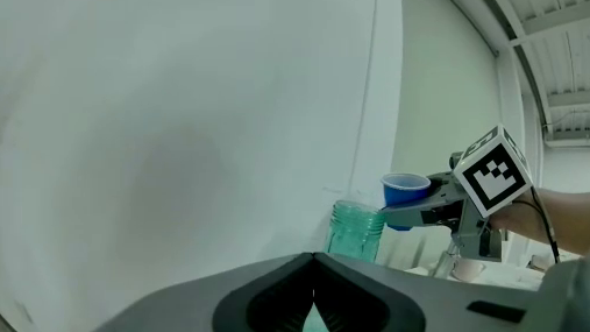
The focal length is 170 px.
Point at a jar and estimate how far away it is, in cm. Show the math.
Location: (356, 226)
Edge pixels: (330, 224), (380, 236)
Apparent size = sqrt((380 - 330)^2 + (236 - 224)^2) = 51 px
Real size ≈ 5.8 cm
Distance = focal length * real size / apparent size = 170 * 5.8 / 51 = 19.3 cm
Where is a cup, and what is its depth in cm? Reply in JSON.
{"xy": [404, 189], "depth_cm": 22.0}
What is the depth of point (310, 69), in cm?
29.0
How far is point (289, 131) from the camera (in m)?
0.28
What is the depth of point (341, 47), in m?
0.31
